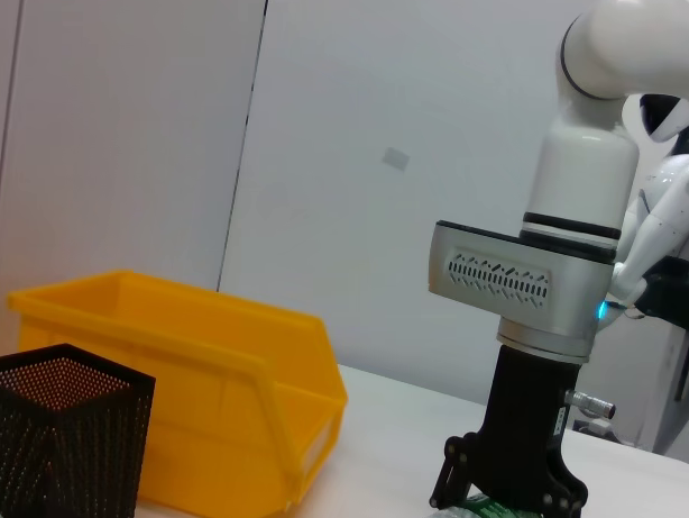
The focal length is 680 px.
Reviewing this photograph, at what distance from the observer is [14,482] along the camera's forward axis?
0.336 m

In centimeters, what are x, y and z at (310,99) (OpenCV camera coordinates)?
(-4.3, -19.8, 85.0)

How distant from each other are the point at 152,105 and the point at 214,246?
25.4 cm

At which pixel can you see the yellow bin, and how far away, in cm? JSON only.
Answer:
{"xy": [168, 391], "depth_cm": 44.0}

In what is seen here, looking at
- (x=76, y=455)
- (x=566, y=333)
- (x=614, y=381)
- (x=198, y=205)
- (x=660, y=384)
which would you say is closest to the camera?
(x=76, y=455)

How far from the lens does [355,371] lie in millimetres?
832

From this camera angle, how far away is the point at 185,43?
0.687 m

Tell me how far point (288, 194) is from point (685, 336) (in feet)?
5.109

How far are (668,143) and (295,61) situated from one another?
1629 millimetres

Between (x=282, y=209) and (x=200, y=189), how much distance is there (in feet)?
0.404

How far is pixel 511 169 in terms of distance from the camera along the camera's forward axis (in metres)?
0.813

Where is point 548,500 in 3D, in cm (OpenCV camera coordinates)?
(12.4, 14.7, 42.2)

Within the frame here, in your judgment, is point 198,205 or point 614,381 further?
point 614,381

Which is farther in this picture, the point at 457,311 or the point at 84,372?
the point at 457,311

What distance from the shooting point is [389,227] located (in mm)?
850

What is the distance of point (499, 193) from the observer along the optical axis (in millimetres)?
818

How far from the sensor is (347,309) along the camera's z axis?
87.5 cm

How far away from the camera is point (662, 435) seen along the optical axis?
6.589ft

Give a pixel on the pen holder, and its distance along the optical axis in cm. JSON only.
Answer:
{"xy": [64, 445], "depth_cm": 33.2}
